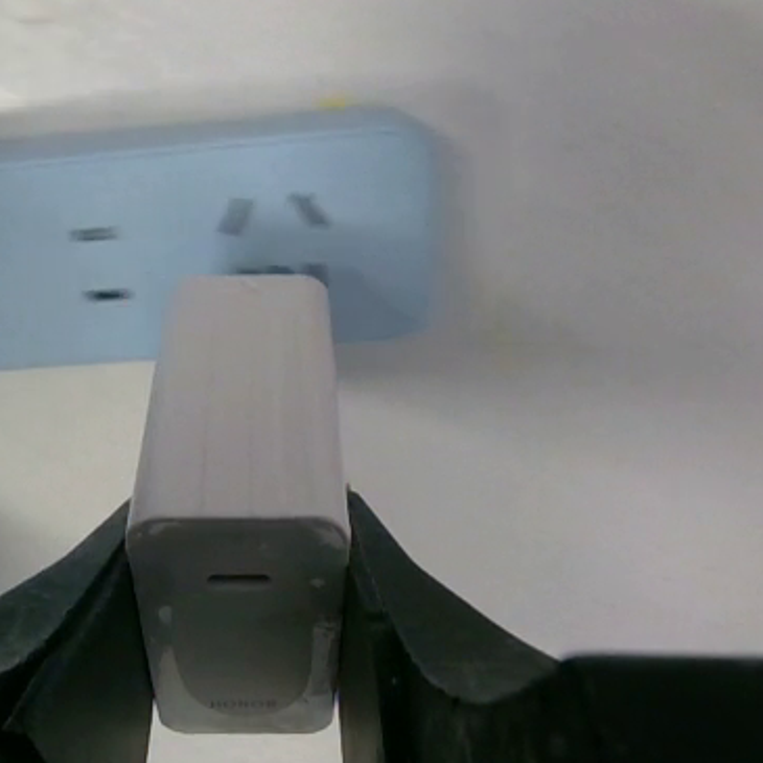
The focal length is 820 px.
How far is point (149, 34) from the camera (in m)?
0.16
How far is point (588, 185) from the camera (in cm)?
17.6
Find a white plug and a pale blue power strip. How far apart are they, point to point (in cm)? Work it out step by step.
White plug: pixel (241, 517), depth ~ 10.2 cm
Pale blue power strip: pixel (7, 256), depth ~ 16.1 cm
Offset in the image plane ~ 6.5 cm
Depth offset = 16.1 - 10.2 = 5.9 cm
Total distance = sqrt(offset in the image plane**2 + depth offset**2) = sqrt(6.5**2 + 5.9**2) = 8.8 cm
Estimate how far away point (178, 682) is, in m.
0.07
